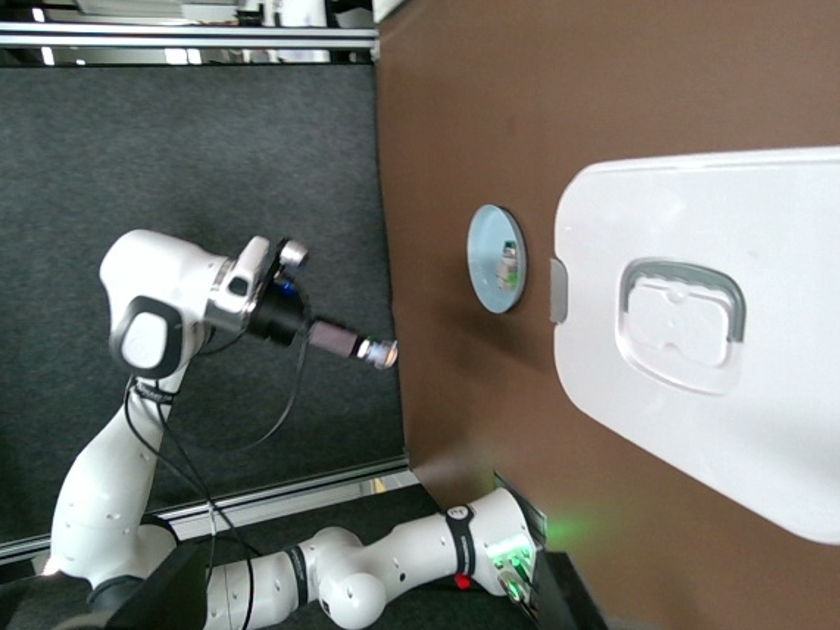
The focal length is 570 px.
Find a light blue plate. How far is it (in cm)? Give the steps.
Position in the image: (495, 228)
Edge pixels: (497, 206), (497, 312)
Span in pixels = 312 − 206 = 106 px
Actual span ≈ 18.0 cm
Distance = focal length × actual span / span in pixels = 570 × 18.0 / 106 = 96.8 cm
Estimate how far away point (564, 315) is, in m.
0.567
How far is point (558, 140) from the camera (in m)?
0.784
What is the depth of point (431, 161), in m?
1.204
